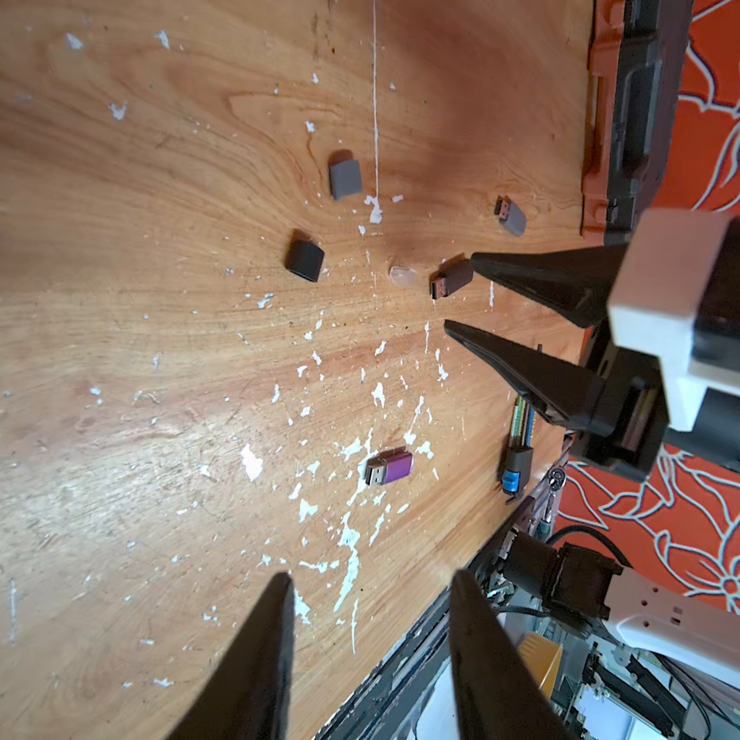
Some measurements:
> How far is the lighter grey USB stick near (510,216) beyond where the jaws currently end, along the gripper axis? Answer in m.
0.297 m
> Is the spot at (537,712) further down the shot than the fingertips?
yes
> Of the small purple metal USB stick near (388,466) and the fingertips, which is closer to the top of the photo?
the small purple metal USB stick near (388,466)
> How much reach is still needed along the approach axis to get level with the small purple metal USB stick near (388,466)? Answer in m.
0.161 m
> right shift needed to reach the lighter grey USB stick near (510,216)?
yes
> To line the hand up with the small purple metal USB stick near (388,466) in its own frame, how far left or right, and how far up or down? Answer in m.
0.012 m to the right / 0.103 m down
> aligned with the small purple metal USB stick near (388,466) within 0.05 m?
no
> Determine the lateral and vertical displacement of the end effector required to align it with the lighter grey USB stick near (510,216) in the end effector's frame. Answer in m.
0.116 m to the right / 0.030 m up
